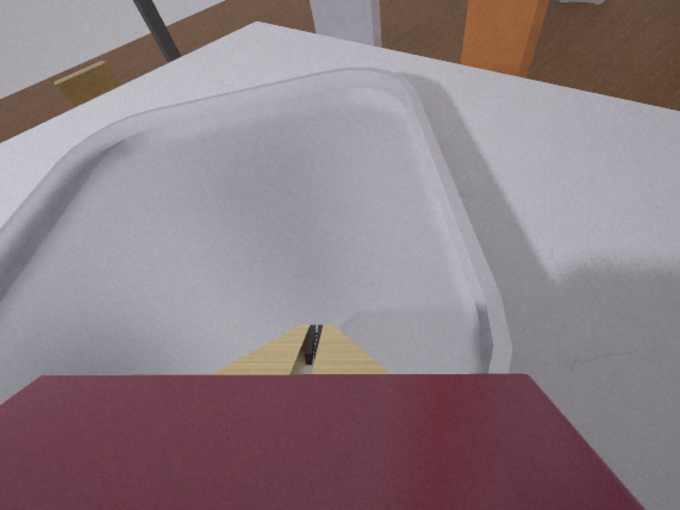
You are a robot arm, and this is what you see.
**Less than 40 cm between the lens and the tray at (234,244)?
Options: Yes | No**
Yes

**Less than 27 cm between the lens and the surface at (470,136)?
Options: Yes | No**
Yes

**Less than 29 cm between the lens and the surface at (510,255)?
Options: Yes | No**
Yes

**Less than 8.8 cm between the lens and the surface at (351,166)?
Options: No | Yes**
No

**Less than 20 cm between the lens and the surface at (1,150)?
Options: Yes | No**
No

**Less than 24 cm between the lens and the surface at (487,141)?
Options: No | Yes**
Yes

